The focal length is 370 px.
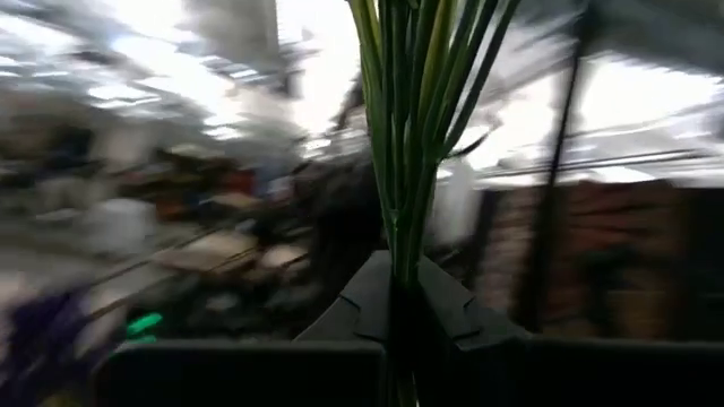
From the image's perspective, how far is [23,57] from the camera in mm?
3729

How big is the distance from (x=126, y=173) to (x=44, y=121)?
0.923m

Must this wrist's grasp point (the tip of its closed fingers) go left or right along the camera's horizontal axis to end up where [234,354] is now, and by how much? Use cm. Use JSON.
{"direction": "left", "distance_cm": 2.2}

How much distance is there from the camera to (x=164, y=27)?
384.0cm

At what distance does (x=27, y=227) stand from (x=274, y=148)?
266.5 cm

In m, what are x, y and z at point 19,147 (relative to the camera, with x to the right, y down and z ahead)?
(-3.588, -0.615, 3.770)

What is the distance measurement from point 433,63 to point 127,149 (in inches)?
190.70

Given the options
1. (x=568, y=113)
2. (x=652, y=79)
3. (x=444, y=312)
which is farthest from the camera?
(x=652, y=79)

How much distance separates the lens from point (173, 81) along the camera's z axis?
407.0 centimetres

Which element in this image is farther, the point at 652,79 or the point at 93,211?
the point at 93,211

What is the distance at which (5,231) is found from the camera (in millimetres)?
3720

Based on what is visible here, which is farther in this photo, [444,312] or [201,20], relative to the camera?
[201,20]

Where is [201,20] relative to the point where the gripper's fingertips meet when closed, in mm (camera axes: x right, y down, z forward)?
(-1710, -1959, 3680)

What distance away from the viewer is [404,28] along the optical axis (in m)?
0.084

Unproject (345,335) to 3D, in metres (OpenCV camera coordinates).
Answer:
(-0.003, 0.021, 0.060)

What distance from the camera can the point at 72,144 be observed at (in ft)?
12.889

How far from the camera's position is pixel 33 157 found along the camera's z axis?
12.514 feet

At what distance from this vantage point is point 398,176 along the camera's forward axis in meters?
0.092

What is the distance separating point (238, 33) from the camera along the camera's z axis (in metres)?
3.823

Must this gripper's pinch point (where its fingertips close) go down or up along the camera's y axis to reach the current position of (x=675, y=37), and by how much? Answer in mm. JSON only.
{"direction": "up", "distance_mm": 1110}

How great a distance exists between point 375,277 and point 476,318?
0.086ft

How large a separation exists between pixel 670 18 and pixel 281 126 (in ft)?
11.536

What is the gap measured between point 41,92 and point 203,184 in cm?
185.5

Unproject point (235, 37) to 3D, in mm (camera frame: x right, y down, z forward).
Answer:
(-1361, -1783, 3842)

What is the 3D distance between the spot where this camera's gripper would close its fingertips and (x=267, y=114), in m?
4.426

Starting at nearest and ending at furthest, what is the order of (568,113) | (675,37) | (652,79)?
1. (568,113)
2. (675,37)
3. (652,79)

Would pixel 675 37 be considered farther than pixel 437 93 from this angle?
Yes
